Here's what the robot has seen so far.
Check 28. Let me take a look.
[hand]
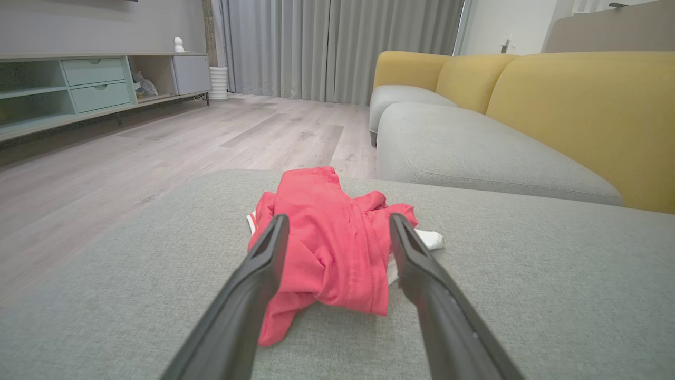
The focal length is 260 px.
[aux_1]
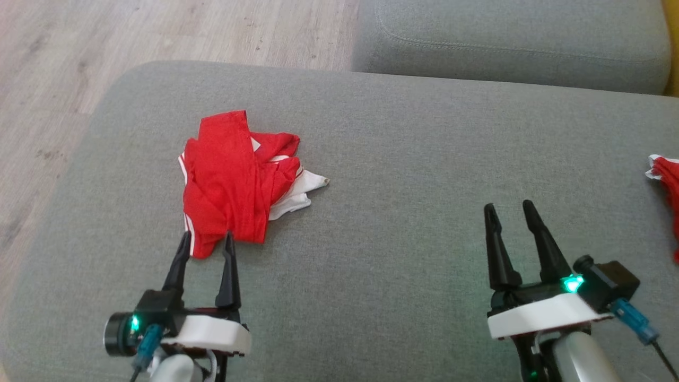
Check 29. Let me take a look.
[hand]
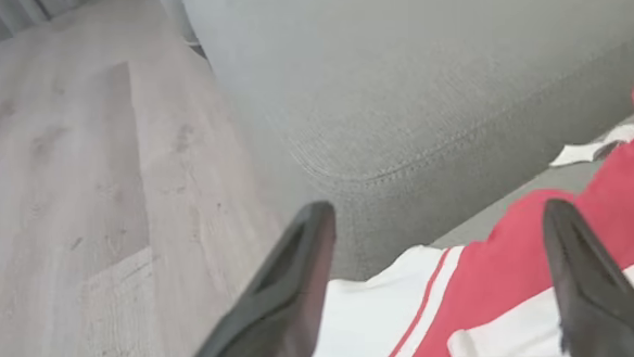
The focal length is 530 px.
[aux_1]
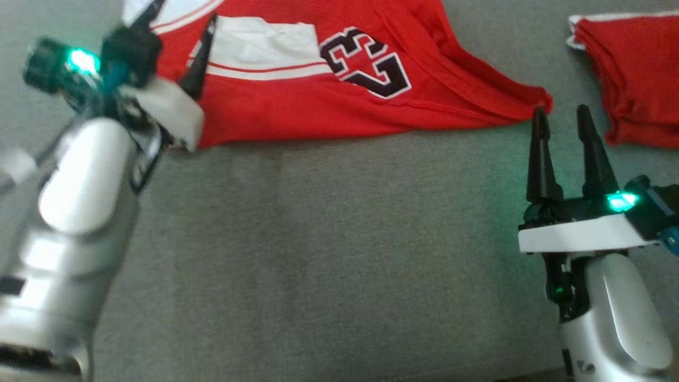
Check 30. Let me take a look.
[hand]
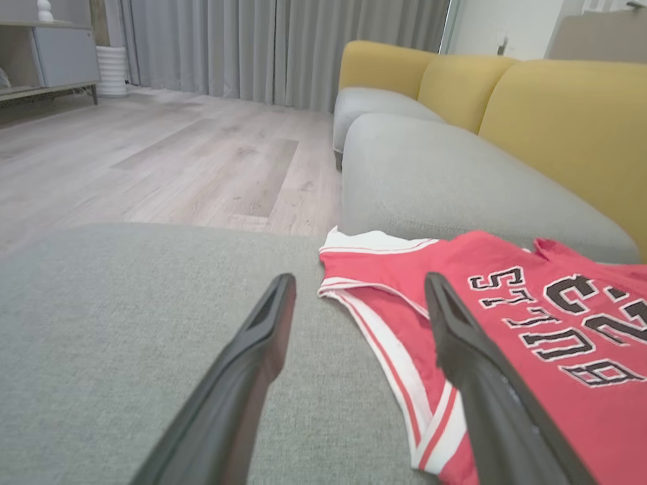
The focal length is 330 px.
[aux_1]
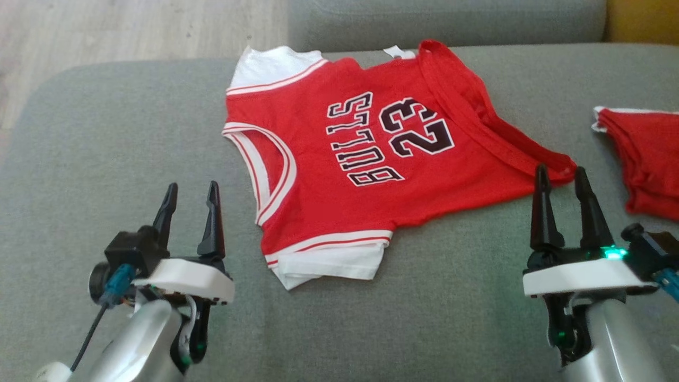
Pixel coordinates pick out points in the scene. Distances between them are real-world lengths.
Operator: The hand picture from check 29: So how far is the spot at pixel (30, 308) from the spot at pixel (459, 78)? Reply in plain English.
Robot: About 941 millimetres, straight-line.
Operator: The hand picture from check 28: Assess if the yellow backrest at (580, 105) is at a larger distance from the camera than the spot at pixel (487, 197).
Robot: yes
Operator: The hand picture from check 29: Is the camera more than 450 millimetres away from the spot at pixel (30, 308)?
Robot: yes
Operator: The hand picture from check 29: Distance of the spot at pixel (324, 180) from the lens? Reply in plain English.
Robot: It's roughly 454 millimetres from the lens.
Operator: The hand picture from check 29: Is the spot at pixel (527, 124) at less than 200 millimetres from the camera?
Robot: no
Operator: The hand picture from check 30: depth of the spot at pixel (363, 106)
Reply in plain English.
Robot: Approximately 1647 millimetres.
